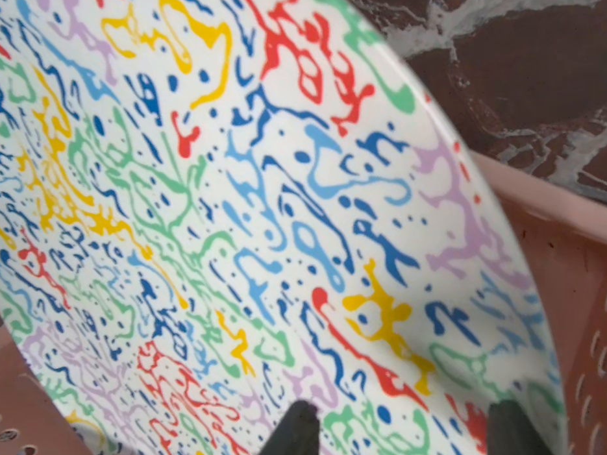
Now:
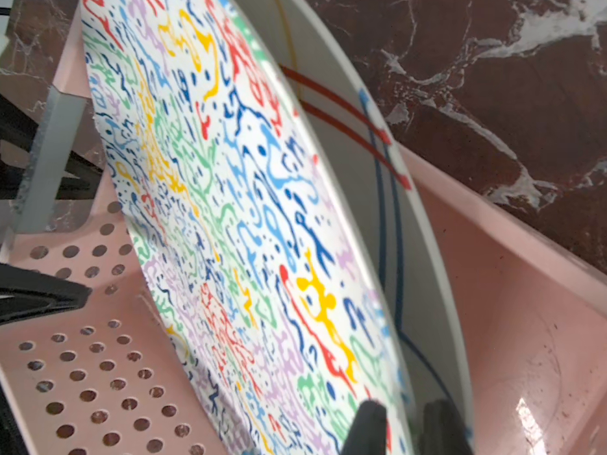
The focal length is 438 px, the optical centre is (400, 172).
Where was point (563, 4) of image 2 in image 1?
[422, 19]
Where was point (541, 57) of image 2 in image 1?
hidden
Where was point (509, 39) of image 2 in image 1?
hidden
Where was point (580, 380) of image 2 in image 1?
hidden
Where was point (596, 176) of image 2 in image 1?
hidden
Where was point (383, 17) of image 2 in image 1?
hidden
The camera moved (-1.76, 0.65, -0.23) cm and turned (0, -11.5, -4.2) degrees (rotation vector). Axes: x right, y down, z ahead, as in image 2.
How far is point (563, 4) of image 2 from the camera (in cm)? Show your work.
In image 1: (422, 19)
Lens distortion: small, but non-square pixels can throw off triangulation
Estimated depth ~ 18.7 cm
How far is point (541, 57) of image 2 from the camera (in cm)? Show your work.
In image 1: hidden, so can't triangulate
Estimated depth ~ 19.0 cm
